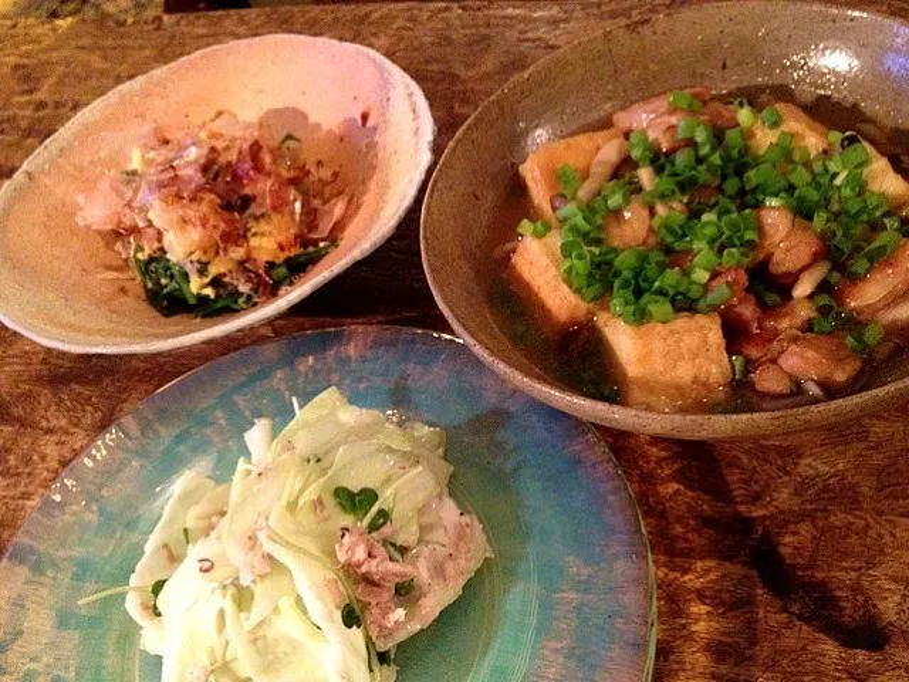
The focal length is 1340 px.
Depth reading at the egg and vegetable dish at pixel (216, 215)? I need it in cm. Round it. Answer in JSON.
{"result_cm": 49}
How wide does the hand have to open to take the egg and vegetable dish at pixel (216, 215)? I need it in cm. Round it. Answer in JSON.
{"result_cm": 10}
